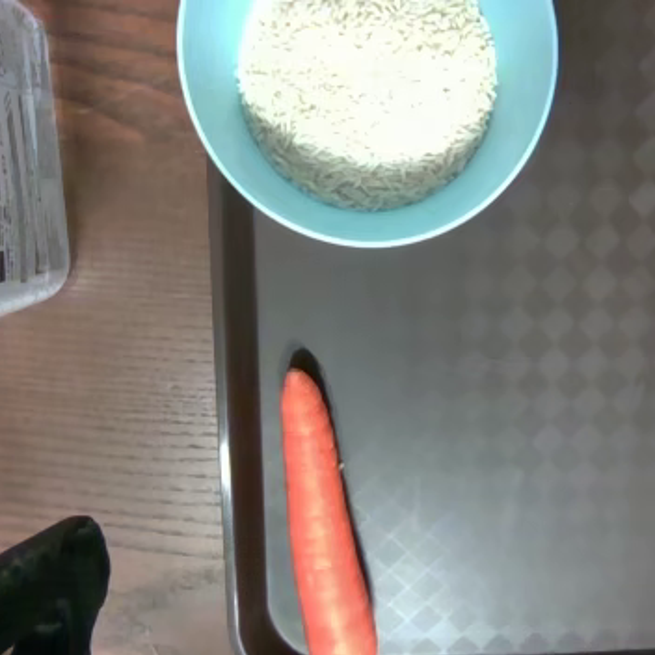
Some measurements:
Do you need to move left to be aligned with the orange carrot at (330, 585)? yes
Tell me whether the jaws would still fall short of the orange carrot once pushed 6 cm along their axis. yes
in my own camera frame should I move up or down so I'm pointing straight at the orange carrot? down
